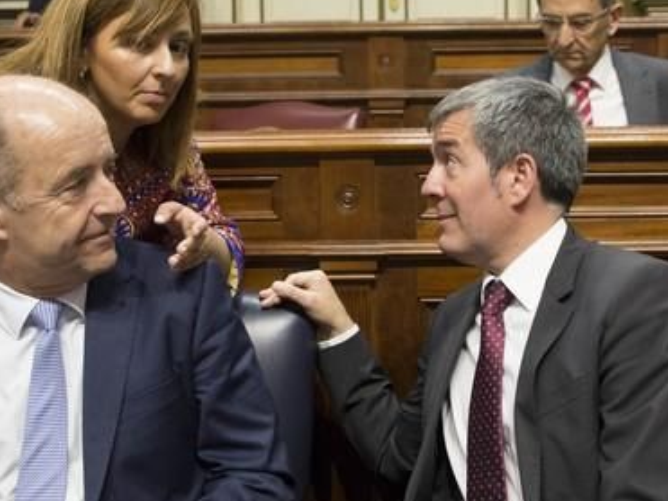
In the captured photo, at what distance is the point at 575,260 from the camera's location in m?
1.77

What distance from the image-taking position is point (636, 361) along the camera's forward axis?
1.66 metres

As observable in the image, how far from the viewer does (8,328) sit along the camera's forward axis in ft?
5.23

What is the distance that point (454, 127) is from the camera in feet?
5.94

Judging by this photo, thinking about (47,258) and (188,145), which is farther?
(188,145)

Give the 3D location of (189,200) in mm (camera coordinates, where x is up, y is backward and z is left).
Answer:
(73, -1924, 213)

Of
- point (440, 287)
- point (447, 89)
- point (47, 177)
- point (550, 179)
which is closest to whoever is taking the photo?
point (47, 177)

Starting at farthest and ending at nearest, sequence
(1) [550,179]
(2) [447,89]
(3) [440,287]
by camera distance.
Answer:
(2) [447,89]
(3) [440,287]
(1) [550,179]

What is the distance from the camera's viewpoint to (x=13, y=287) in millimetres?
1603

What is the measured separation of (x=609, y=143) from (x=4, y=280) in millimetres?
1228

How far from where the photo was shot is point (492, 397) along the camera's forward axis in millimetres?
1756

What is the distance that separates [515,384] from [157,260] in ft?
1.64

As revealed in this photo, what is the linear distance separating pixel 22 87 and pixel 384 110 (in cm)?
331

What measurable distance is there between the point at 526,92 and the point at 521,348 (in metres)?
0.35

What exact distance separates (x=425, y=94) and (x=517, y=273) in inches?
119

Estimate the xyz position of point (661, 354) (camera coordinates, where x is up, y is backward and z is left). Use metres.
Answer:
(-0.13, -1.66, -0.41)

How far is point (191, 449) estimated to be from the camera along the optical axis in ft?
5.39

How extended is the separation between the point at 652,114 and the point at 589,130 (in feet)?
3.40

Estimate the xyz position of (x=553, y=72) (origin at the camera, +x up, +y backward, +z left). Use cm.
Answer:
(48, -349, -59)

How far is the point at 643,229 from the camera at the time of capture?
2.43 metres

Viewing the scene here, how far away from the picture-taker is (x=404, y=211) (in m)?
2.35

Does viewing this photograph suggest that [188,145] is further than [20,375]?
Yes

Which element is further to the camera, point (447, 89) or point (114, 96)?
point (447, 89)
